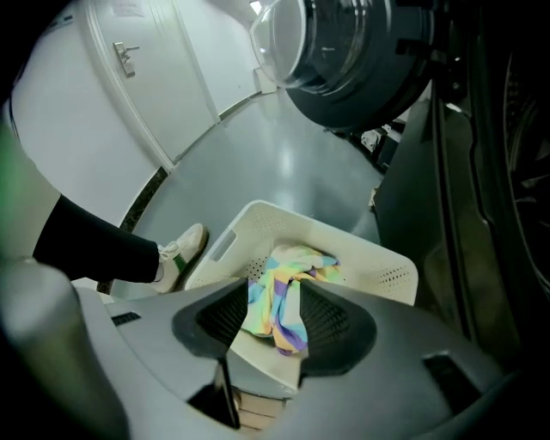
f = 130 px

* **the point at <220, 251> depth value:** 23.7 cm
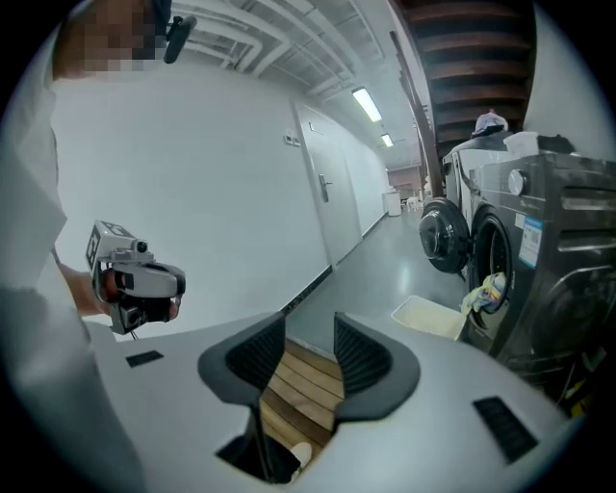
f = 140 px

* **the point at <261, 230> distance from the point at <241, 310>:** 55.7 cm
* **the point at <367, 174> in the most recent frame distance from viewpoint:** 289.1 cm
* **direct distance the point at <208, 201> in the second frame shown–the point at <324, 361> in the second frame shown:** 116.6 cm
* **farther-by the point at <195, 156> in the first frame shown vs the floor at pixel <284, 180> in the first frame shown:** 35.0 cm
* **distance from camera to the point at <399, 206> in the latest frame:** 373.6 cm
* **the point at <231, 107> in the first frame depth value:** 157.3 cm
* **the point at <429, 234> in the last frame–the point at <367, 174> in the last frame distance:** 266.1 cm
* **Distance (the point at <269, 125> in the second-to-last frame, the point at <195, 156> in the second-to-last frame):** 65.0 cm
